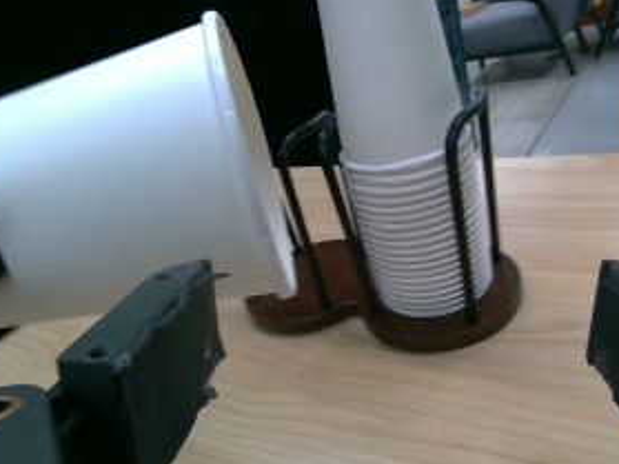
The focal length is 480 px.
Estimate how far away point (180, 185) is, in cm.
10.5
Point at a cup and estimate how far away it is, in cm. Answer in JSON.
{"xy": [85, 203], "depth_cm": 10.5}
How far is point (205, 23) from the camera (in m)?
0.12
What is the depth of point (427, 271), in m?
0.28
